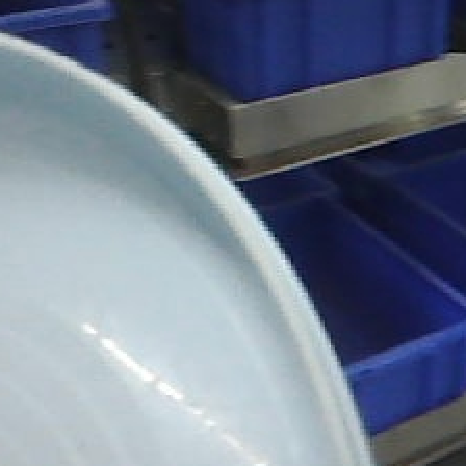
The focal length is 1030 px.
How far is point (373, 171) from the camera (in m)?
2.04
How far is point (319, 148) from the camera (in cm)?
137.8
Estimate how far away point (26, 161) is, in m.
0.17
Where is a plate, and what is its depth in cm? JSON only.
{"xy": [17, 350], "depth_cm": 17.5}
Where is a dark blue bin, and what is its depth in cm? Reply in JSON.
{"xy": [277, 34], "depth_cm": 129.4}
